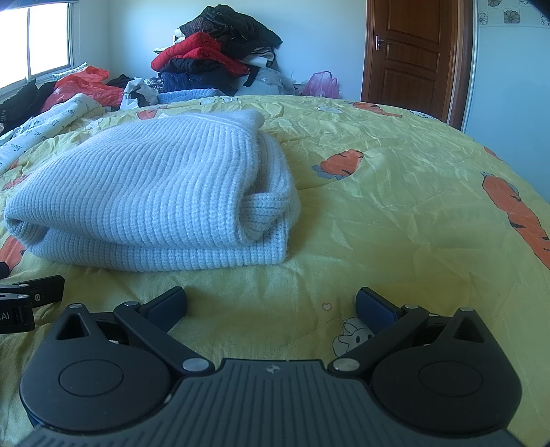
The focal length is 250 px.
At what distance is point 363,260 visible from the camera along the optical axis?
16.7 centimetres

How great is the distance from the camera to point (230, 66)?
1.53 m

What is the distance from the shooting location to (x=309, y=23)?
1.71 metres

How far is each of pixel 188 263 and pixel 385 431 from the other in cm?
13.7

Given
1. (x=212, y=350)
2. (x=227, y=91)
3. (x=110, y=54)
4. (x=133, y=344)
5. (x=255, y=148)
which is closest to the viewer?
(x=133, y=344)

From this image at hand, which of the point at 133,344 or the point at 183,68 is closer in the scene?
the point at 133,344

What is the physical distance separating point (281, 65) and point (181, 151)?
2.30m

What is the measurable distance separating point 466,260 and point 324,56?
2.33 metres

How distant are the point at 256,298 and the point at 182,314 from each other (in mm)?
43

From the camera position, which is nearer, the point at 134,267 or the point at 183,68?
the point at 134,267

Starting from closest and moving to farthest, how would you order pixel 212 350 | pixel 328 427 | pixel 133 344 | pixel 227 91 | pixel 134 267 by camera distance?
pixel 328 427 → pixel 133 344 → pixel 212 350 → pixel 134 267 → pixel 227 91

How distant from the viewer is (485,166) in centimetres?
32.8

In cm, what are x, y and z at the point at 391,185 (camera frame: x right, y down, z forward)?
(12.9, -4.7, 25.0)

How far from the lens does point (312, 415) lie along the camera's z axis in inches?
1.62

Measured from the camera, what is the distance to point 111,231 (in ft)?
0.42

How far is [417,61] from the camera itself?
168.4 centimetres

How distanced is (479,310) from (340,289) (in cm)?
10.3

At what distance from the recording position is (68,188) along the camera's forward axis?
0.13 metres

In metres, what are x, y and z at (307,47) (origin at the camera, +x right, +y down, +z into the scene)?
(0.335, -1.608, 1.844)

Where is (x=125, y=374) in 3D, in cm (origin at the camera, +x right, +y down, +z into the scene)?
(-3.5, 3.5, 4.7)

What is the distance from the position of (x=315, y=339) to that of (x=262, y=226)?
2.68 inches

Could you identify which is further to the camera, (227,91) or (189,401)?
(227,91)

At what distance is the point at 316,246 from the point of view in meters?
0.18
